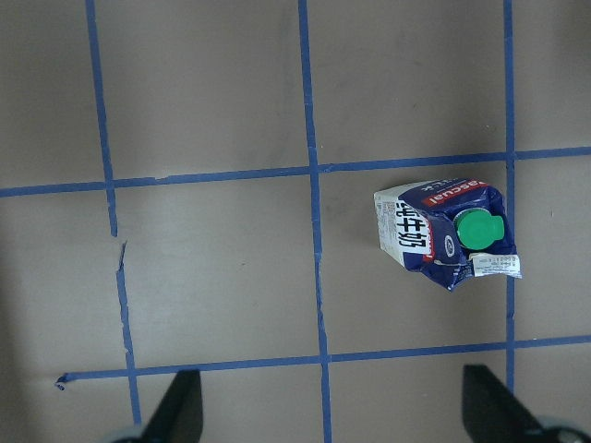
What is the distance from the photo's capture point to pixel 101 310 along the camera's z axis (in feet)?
1.744

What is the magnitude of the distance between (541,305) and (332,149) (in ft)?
1.076

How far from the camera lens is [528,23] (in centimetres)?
49.2

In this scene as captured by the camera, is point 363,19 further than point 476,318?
No

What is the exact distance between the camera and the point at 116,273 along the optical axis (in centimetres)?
52.5

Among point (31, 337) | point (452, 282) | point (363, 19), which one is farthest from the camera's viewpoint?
point (31, 337)

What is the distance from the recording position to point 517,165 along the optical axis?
1.688 feet

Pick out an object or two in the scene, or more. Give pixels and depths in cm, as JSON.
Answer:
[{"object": "carton", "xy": [444, 235], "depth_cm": 34.9}]

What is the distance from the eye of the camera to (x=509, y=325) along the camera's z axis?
542 mm

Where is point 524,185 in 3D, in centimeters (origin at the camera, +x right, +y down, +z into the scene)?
(27.3, -4.3, 51.8)

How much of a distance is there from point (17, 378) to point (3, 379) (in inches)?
0.71

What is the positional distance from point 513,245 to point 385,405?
31.9cm

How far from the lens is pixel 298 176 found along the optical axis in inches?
20.17

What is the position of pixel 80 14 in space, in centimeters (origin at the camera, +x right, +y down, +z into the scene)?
(-24.5, -23.5, 48.4)

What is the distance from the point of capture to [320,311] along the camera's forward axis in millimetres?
536

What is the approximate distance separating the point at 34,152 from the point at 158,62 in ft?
0.596

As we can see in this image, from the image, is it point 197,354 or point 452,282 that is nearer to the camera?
point 452,282

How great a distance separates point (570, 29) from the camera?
1.619ft
